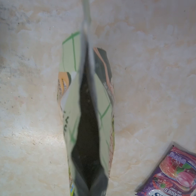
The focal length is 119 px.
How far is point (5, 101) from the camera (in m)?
0.25
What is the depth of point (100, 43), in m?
0.23
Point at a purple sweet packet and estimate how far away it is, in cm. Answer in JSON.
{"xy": [175, 174], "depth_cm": 28.9}
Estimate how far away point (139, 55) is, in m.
0.23
